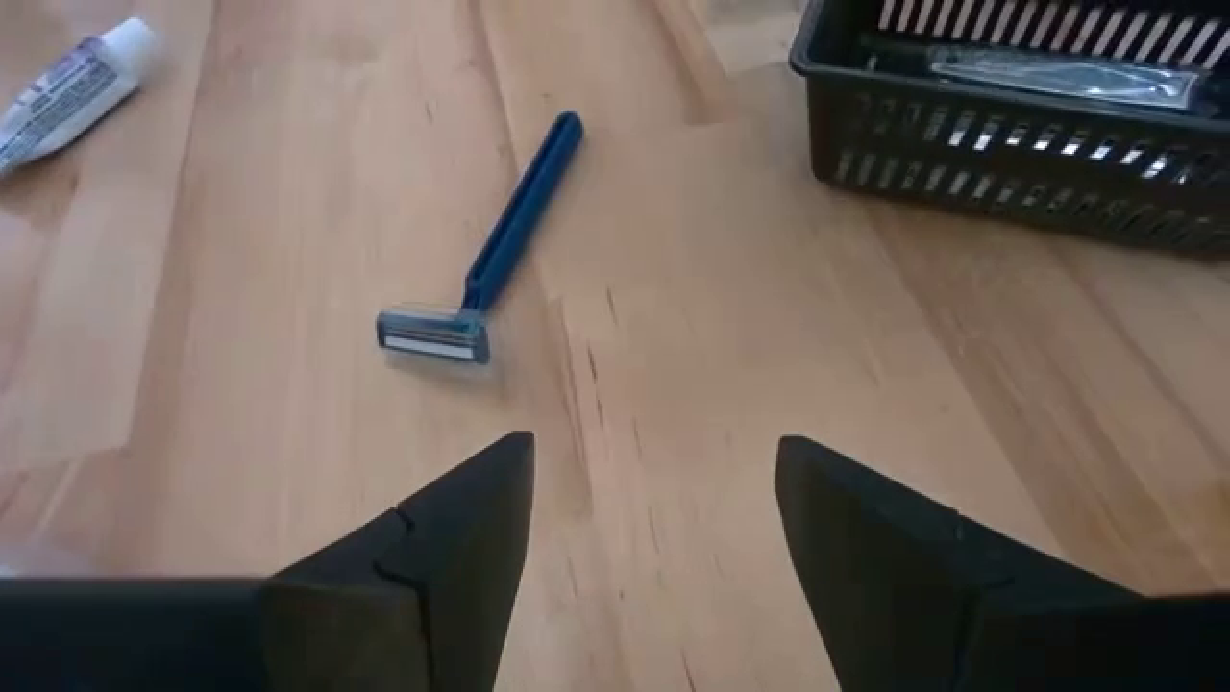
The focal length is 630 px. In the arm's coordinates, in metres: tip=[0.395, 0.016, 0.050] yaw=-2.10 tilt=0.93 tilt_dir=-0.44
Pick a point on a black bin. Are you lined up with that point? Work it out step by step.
Black bin: pixel (1069, 164)
Going straight down, the gripper lands at: (679, 550)
Error right in the picture ≈ 0.114 m
Error up in the picture ≈ 0.092 m
Picture right, in the arm's axes = (cos(yaw), sin(yaw)) = (cos(-2.10), sin(-2.10)) = (-0.505, -0.863)
Picture up, in the arm's axes = (-sin(yaw), cos(yaw)) = (0.863, -0.505)
Move = error right * picture right + error up * picture up = 0.114 * (-0.505, -0.863) + 0.092 * (0.863, -0.505) = (0.022, -0.145) m
New position = tip + move = (0.395, 0.016) + (0.022, -0.145) = (0.417, -0.129) m
Length of the move = sqrt(0.022^2 + (-0.145)^2) = 0.147 m
Lined up (within 0.02 m)? 0.147 >= 0.02, so no
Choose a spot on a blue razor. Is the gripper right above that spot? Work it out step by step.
Blue razor: pixel (416, 329)
Going straight down, the gripper lands at: (679, 550)
Error right in the picture ≈ -0.075 m
Error up in the picture ≈ 0.063 m
Picture right, in the arm's axes = (cos(yaw), sin(yaw)) = (cos(-2.10), sin(-2.10)) = (-0.505, -0.863)
Picture up, in the arm's axes = (-sin(yaw), cos(yaw)) = (0.863, -0.505)
Move = error right * picture right + error up * picture up = -0.075 * (-0.505, -0.863) + 0.063 * (0.863, -0.505) = (0.092, 0.033) m
New position = tip + move = (0.395, 0.016) + (0.092, 0.033) = (0.487, 0.049) m
Length of the move = sqrt(0.092^2 + 0.033^2) = 0.098 m
Lined up (within 0.02 m)? 0.098 >= 0.02, so no
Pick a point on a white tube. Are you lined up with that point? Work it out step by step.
White tube: pixel (97, 75)
Going straight down, the gripper lands at: (679, 550)
Error right in the picture ≈ -0.244 m
Error up in the picture ≈ 0.207 m
Picture right, in the arm's axes = (cos(yaw), sin(yaw)) = (cos(-2.10), sin(-2.10)) = (-0.505, -0.863)
Picture up, in the arm's axes = (-sin(yaw), cos(yaw)) = (0.863, -0.505)
Move = error right * picture right + error up * picture up = -0.244 * (-0.505, -0.863) + 0.207 * (0.863, -0.505) = (0.302, 0.106) m
New position = tip + move = (0.395, 0.016) + (0.302, 0.106) = (0.697, 0.122) m
Length of the move = sqrt(0.302^2 + 0.106^2) = 0.320 m
Lined up (within 0.02 m)? 0.320 >= 0.02, so no
